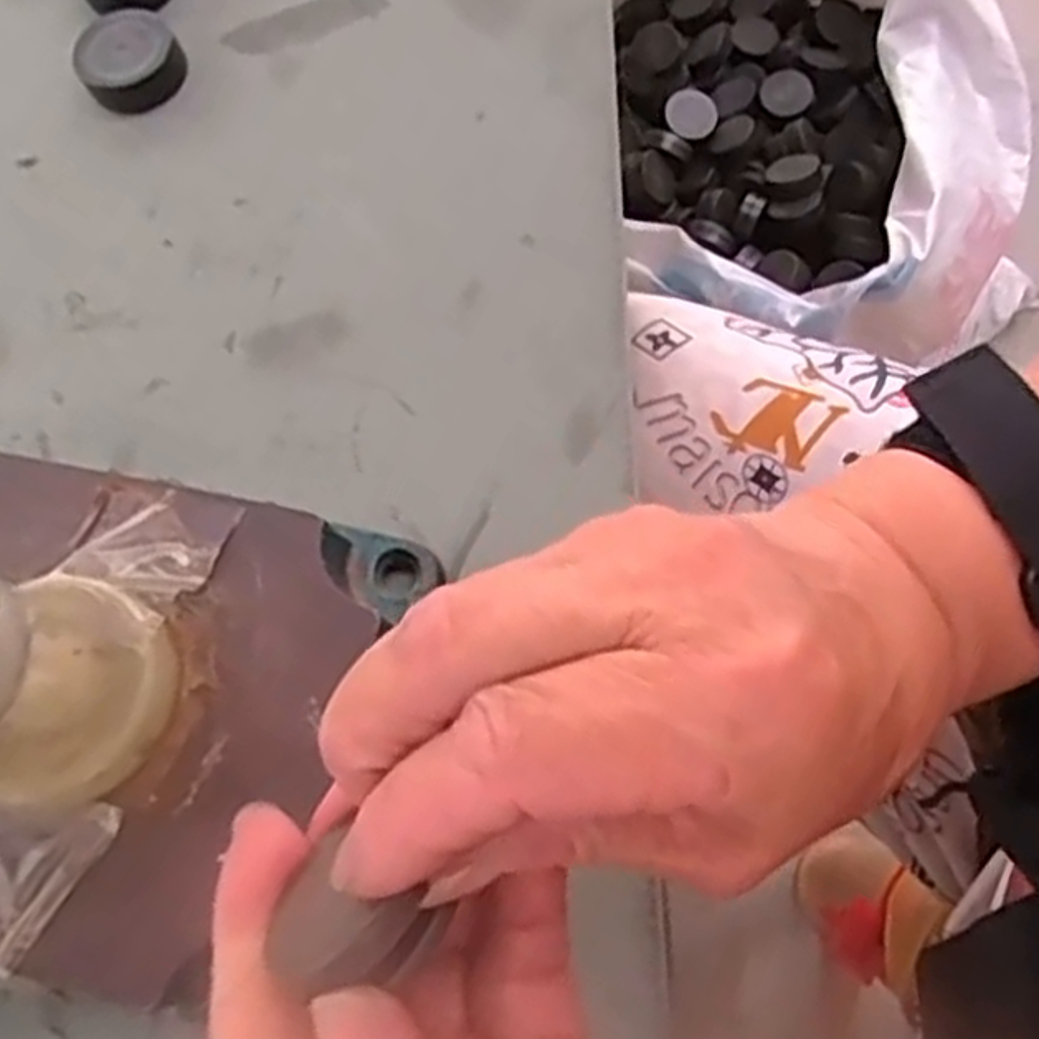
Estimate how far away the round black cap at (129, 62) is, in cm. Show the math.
Opposite edges: (71, 62), (188, 62)
Actual size ~ 3.8 cm
Apparent size = 188 - 71 = 117 px
Focal length ~ 1090 px
Distance = focal length * actual size / apparent size = 1090 * 3.8 / 117 = 35.4 cm
